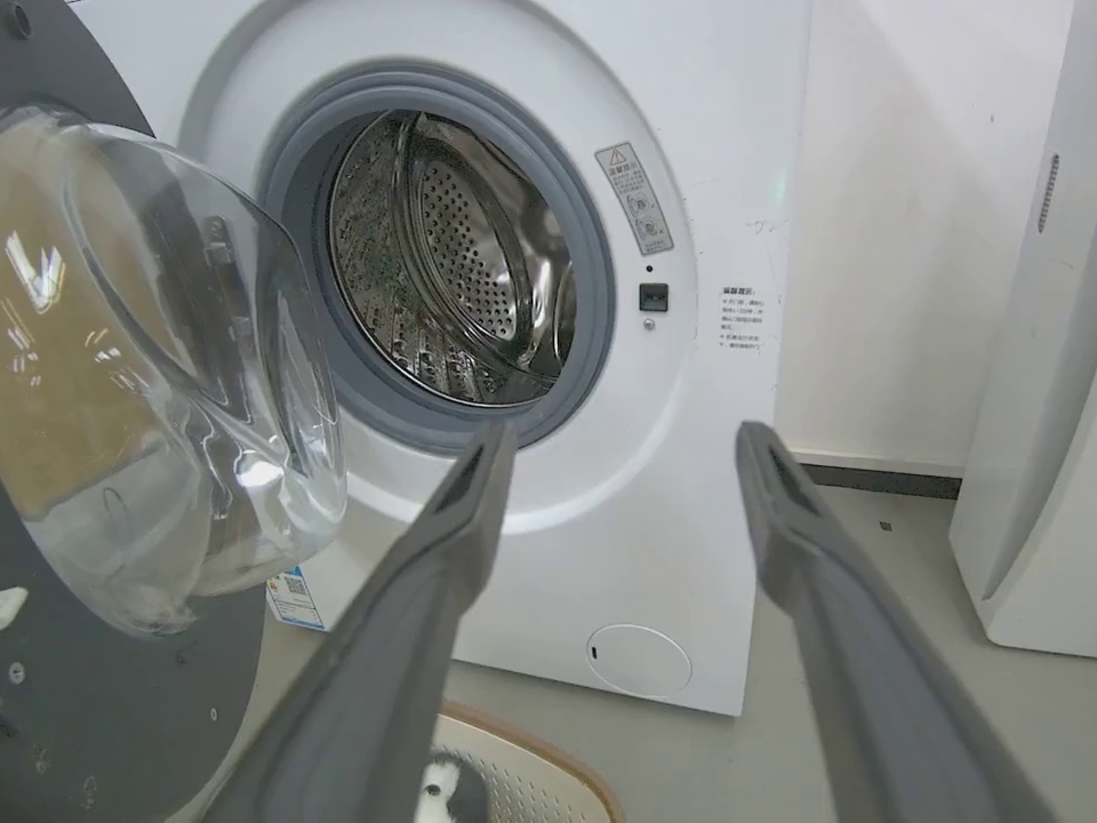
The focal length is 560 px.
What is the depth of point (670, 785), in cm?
56.1
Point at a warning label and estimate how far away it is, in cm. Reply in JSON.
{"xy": [619, 158], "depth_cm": 39.5}
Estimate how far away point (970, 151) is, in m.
0.75
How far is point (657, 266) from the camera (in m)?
0.42
